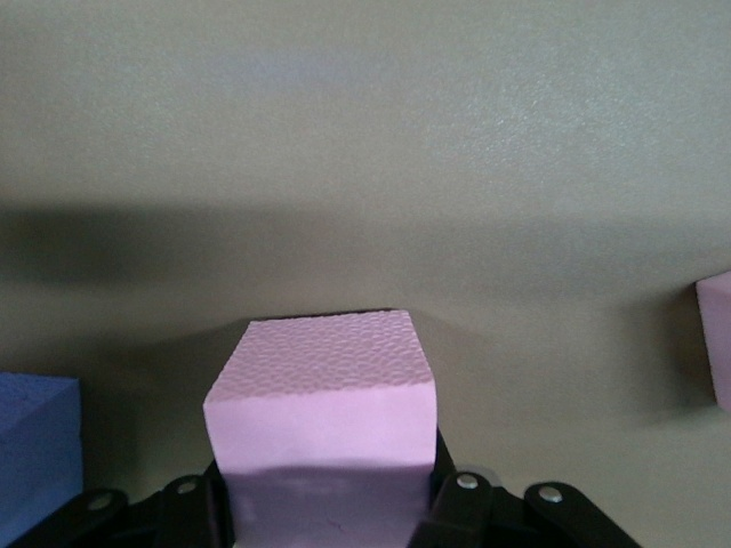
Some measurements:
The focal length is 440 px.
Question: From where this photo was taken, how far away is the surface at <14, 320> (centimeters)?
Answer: Roughly 17 centimeters.

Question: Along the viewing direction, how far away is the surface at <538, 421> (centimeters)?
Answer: Roughly 19 centimeters.

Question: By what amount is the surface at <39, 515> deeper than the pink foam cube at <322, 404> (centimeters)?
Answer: Roughly 5 centimeters.

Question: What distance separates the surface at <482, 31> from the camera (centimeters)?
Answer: Roughly 15 centimeters.

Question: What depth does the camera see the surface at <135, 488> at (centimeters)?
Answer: Roughly 19 centimeters.

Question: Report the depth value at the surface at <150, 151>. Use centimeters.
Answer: Roughly 16 centimeters.

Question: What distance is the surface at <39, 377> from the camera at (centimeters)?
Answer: Roughly 17 centimeters.

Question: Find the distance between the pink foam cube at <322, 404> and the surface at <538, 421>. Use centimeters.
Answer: Roughly 12 centimeters.

